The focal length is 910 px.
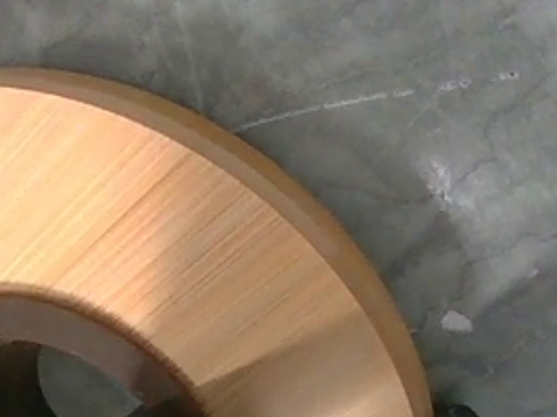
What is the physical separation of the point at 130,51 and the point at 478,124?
0.049 m

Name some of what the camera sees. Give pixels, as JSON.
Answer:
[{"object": "wooden ring", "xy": [69, 228]}]

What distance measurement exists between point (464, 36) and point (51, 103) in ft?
0.173

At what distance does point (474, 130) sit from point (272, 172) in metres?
0.028

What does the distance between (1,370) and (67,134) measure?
0.053m

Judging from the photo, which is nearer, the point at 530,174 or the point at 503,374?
the point at 530,174

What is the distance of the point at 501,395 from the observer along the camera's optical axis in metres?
0.141

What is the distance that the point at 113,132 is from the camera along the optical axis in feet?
0.389

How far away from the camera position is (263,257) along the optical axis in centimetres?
11.9

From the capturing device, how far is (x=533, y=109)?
0.113 metres

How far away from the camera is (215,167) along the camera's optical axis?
0.117 metres

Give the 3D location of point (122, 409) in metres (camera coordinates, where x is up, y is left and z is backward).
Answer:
(-0.036, 0.027, -0.159)

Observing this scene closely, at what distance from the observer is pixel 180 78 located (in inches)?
5.07

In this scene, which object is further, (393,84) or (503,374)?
(503,374)

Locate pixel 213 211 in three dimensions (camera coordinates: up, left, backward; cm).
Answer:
(-0.1, 0.8, -11.9)

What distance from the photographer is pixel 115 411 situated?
0.160 meters

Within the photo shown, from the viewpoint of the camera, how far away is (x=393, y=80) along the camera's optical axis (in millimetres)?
118
